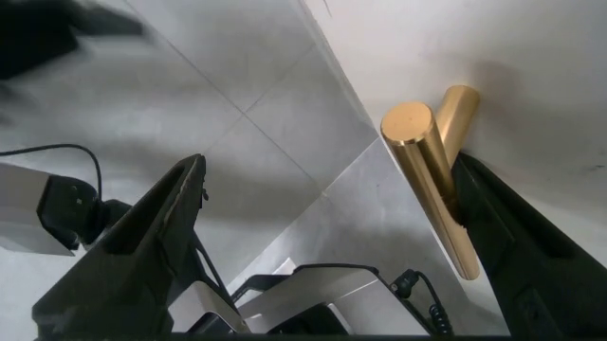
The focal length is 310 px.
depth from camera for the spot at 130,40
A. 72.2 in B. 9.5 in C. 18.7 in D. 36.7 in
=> C. 18.7 in
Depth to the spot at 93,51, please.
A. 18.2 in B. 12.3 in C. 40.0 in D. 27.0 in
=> A. 18.2 in
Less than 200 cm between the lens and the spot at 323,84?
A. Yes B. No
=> A. Yes
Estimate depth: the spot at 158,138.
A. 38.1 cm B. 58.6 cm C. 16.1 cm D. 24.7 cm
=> B. 58.6 cm
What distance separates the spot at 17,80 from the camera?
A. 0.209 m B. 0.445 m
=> B. 0.445 m
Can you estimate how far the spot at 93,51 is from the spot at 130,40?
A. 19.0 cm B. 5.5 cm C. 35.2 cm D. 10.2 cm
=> B. 5.5 cm
